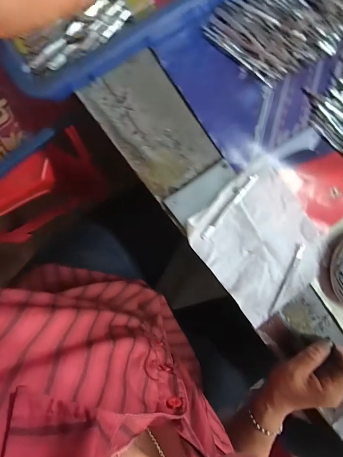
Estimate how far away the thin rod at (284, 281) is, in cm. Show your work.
Edge pixels: (302, 243), (268, 319)
Physical size ~ 10.9 cm
Apparent size = sqrt((302 - 268)**2 + (319 - 243)**2) = 83 px
Focal length ~ 300 px
Depth = focal length * physical size / apparent size = 300 * 10.9 / 83 = 39.4 cm
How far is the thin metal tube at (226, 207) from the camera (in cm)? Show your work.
Edge pixels: (256, 174), (202, 239)
Physical size ~ 10.7 cm
Apparent size = sqrt((256 - 202)**2 + (239 - 174)**2) = 85 px
Depth = focal length * physical size / apparent size = 300 * 10.7 / 85 = 37.8 cm
